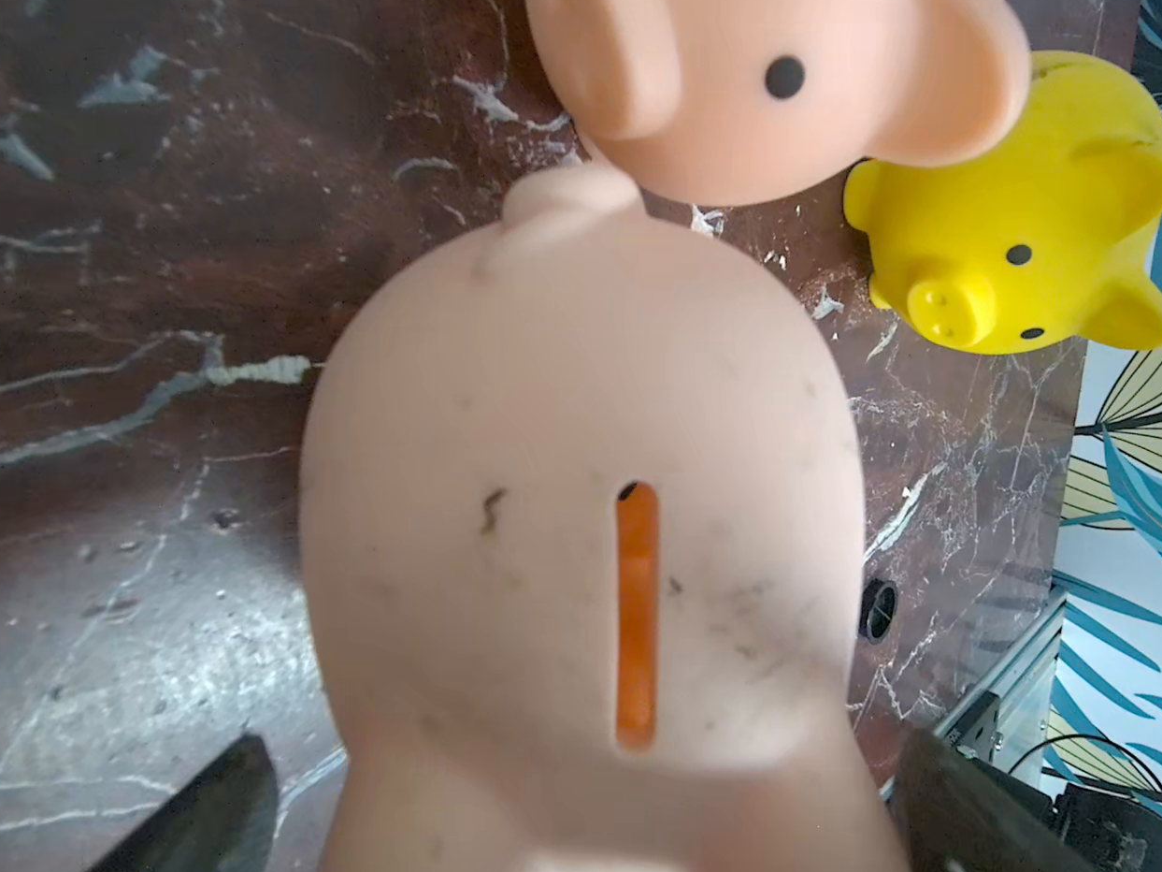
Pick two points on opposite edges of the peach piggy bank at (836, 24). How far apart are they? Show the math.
Physical size ~ 8.6 cm
Opposite edges: (531, 24), (1018, 24)
Apparent size = 1018 - 531 = 487 px
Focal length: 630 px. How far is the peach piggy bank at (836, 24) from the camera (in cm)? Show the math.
Depth = focal length * physical size / apparent size = 630 * 8.6 / 487 = 11.1 cm
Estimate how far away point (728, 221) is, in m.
0.23
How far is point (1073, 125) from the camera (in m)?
0.22
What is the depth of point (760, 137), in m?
0.12
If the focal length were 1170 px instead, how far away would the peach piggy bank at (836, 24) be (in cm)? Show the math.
Depth = focal length * physical size / apparent size = 1170 * 8.6 / 487 = 20.7 cm
